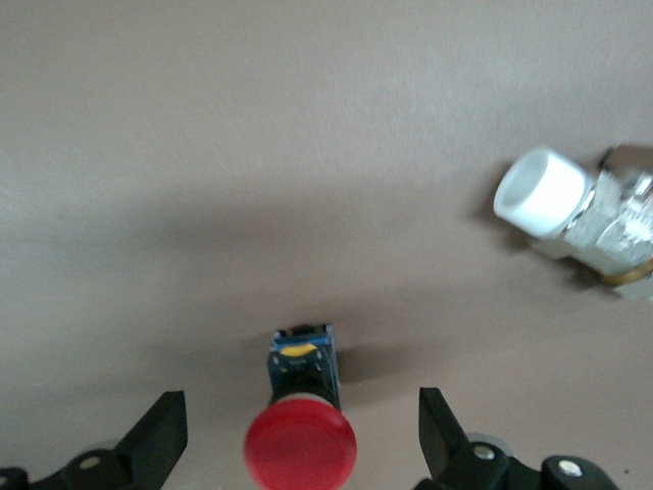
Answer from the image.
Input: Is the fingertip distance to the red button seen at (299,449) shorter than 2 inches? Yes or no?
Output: Yes.
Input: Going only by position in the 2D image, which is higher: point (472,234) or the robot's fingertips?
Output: Point (472,234).
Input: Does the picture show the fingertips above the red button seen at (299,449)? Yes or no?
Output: Yes.
